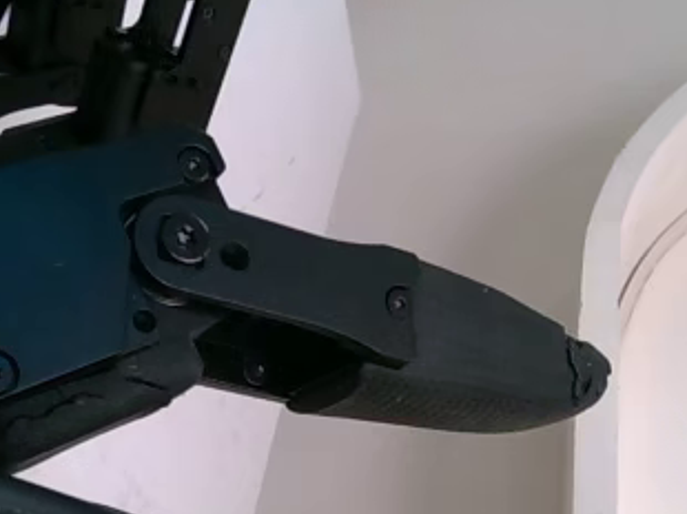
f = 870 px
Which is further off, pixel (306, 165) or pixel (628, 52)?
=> pixel (628, 52)
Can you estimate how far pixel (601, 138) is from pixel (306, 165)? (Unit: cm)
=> 52.0cm
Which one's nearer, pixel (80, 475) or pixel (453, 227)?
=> pixel (80, 475)
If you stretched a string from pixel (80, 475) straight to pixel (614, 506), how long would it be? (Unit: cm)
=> 42.8cm
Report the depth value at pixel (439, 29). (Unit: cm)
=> 129.9cm
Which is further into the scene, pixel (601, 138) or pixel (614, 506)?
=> pixel (601, 138)
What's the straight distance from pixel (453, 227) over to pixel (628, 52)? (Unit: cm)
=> 33.6cm
